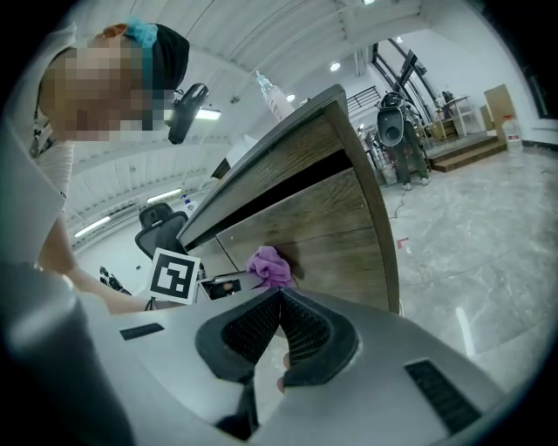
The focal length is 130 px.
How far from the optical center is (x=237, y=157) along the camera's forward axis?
11.311 feet

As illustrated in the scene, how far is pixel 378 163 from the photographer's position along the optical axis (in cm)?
222.6

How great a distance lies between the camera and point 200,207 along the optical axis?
322 millimetres

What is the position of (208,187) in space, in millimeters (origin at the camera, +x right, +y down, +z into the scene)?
(-2693, -1352, 4504)

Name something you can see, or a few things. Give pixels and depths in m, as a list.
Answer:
- door [328, 234]: 0.187 m

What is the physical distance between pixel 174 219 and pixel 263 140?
1248mm

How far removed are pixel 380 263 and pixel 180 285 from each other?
27.7 cm

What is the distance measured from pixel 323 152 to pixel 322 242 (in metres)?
0.127

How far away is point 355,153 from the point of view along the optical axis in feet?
0.408

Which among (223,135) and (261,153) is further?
(223,135)

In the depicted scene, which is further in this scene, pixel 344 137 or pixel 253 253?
pixel 253 253

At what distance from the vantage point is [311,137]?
0.459 ft

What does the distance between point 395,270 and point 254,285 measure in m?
0.226

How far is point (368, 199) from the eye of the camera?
0.453 ft

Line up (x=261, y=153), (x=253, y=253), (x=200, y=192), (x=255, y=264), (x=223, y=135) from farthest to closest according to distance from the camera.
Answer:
1. (x=200, y=192)
2. (x=223, y=135)
3. (x=253, y=253)
4. (x=255, y=264)
5. (x=261, y=153)

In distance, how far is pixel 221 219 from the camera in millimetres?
297

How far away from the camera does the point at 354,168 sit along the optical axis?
0.433ft

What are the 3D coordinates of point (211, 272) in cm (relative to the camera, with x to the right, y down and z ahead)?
(-30.5, 21.2, 52.4)
